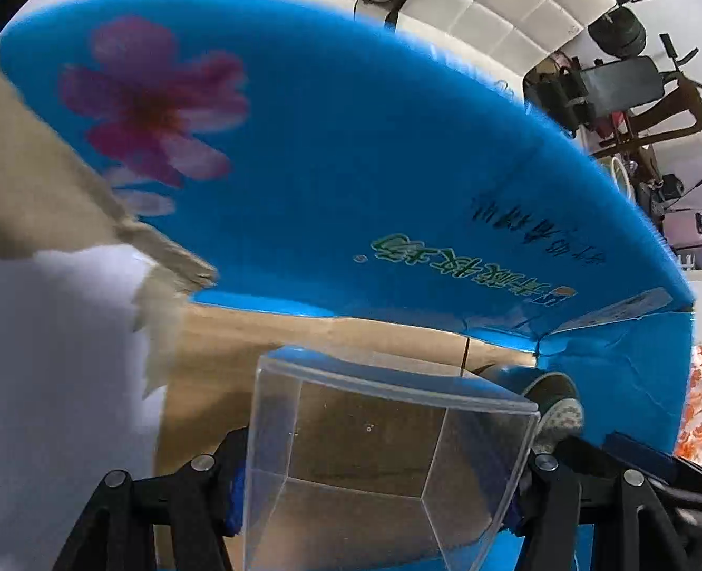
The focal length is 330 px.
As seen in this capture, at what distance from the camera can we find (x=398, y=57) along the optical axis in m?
0.050

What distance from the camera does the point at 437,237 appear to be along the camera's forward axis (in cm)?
11.2

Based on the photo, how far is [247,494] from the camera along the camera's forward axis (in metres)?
0.068

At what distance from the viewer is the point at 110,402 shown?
96 millimetres

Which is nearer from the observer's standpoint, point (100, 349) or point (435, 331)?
point (100, 349)

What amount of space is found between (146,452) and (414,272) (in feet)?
0.483

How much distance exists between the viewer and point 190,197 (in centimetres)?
8.5

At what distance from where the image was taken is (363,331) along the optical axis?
0.513ft

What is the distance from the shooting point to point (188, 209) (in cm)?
9.0

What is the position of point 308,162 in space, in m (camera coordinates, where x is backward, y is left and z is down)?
(-0.081, 0.011, -0.033)

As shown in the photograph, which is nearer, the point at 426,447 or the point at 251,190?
the point at 251,190

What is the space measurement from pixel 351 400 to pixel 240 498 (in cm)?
9.1

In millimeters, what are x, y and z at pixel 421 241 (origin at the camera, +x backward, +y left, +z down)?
(-114, -25, -16)

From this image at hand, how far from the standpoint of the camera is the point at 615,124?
121.2 cm

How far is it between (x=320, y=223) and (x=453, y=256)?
52mm

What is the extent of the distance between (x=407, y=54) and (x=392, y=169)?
3.7cm

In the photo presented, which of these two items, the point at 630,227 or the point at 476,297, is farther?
the point at 476,297
